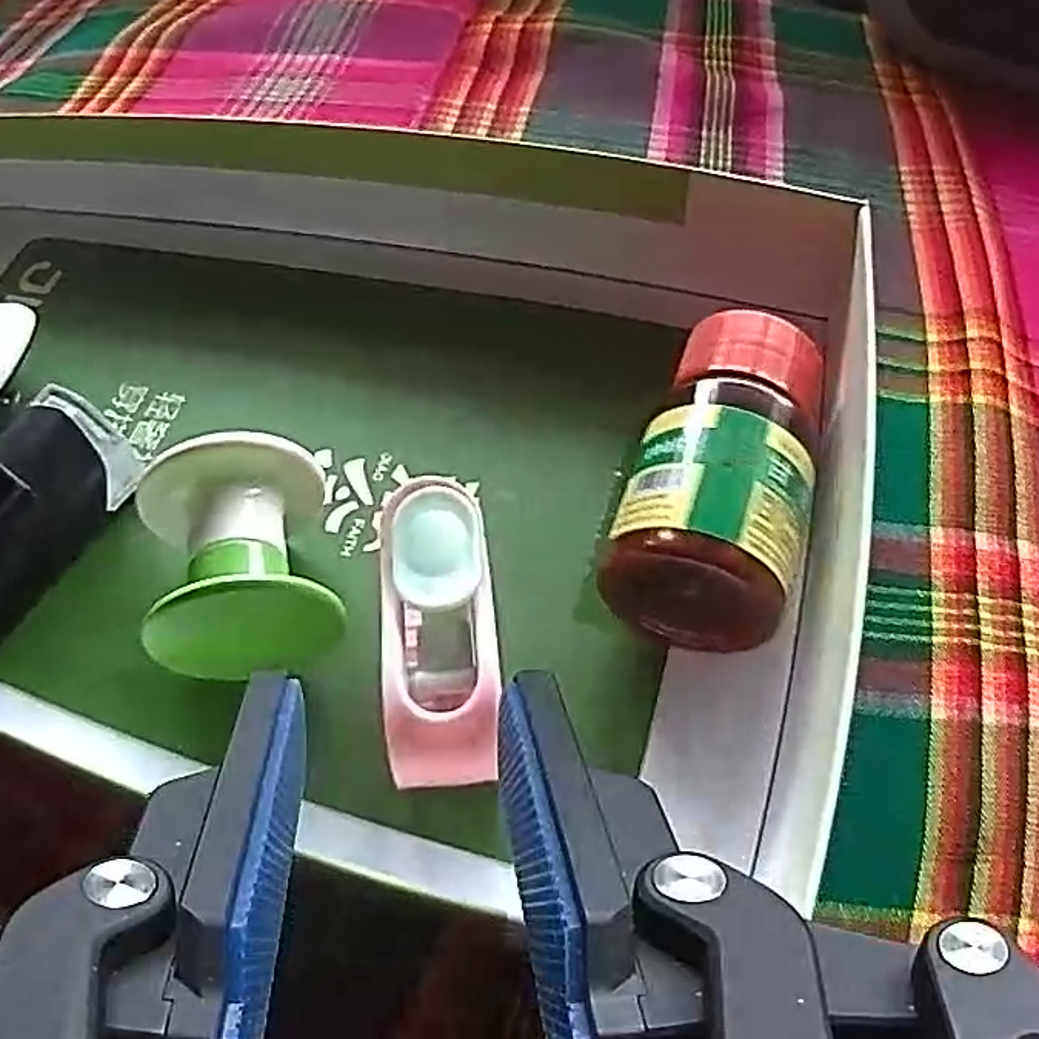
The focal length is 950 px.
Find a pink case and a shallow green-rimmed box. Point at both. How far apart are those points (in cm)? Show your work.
Pink case: pixel (437, 648), depth ≈ 14.3 cm
Shallow green-rimmed box: pixel (399, 171), depth ≈ 20.7 cm
Gap across the image ≈ 9.4 cm
Depth gap = 20.7 − 14.3 = 6.4 cm
Straight-line distance = √(gap across the image² + depth gap²) = √(9.4² + 6.4²) = 11.4 cm
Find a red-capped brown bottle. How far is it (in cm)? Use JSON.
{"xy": [714, 494], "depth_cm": 14.1}
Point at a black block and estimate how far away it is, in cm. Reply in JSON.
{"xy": [6, 533], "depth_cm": 16.6}
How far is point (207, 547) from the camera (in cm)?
15.4
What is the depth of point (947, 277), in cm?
20.9
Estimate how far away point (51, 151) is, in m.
0.238
